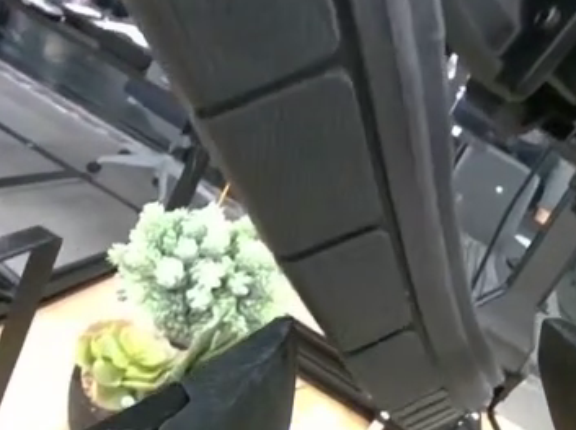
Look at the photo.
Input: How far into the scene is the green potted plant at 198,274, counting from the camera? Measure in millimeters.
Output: 397mm.
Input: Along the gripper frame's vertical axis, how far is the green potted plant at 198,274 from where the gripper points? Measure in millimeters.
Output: Move the gripper 98mm down.
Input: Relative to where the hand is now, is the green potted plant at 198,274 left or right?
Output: Left, no doubt.
